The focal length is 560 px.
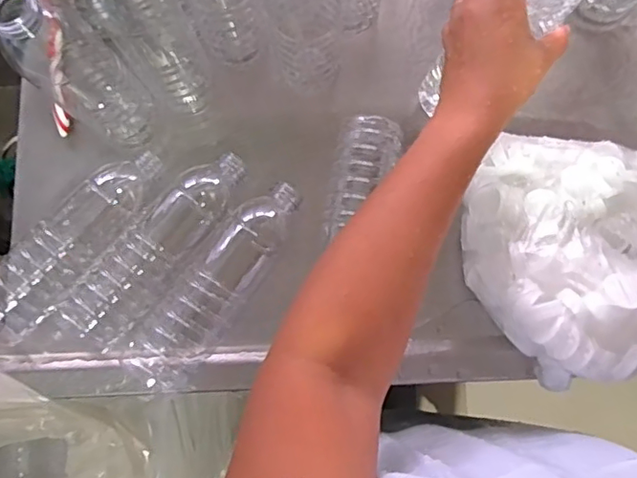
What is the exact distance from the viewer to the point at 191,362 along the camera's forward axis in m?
0.49

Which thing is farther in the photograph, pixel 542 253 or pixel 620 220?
pixel 620 220

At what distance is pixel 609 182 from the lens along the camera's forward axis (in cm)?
46.2

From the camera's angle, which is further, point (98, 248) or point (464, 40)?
point (98, 248)

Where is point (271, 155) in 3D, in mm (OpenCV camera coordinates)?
(-46, -81, 540)

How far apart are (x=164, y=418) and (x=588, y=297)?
1.551ft

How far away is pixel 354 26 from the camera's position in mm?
549

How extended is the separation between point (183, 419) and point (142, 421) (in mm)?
54

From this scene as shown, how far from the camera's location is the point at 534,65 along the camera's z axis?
1.299ft

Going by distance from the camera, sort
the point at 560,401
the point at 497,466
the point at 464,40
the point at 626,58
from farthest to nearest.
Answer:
1. the point at 560,401
2. the point at 626,58
3. the point at 464,40
4. the point at 497,466

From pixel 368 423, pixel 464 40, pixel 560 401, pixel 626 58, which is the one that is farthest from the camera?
pixel 560 401

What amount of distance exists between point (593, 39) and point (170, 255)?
1.525 feet

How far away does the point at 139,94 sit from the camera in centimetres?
53.0

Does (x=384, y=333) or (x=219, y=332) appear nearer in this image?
(x=384, y=333)

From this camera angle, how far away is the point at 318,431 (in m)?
0.28

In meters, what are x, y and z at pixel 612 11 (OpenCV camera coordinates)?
(0.287, -0.221, 0.543)

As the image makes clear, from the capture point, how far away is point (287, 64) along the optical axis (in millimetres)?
540

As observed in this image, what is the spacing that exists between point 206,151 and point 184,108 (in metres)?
0.05

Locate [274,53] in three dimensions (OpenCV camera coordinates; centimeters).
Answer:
(-4.2, -18.0, 54.0)

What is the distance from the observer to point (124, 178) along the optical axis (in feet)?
1.68

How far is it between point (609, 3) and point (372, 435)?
0.48 metres

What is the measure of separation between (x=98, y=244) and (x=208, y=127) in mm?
153

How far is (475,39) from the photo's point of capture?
1.302 ft
